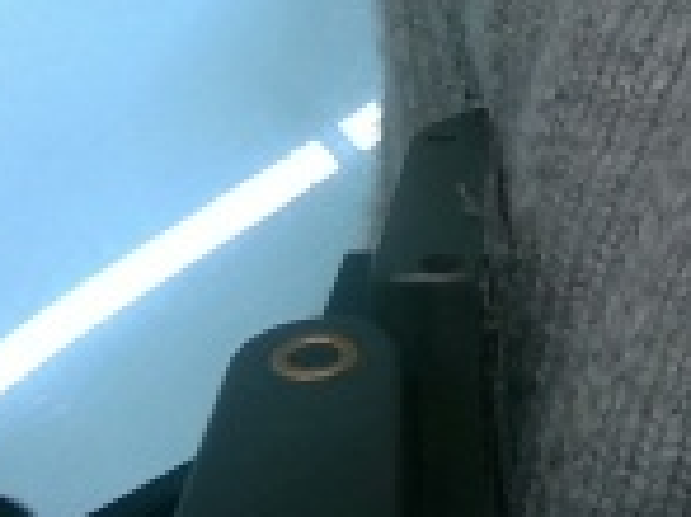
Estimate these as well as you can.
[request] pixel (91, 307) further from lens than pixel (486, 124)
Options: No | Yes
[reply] Yes
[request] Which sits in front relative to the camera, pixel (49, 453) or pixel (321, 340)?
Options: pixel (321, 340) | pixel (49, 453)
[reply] pixel (321, 340)
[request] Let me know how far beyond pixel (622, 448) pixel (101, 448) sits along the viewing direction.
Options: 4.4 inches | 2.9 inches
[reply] 2.9 inches
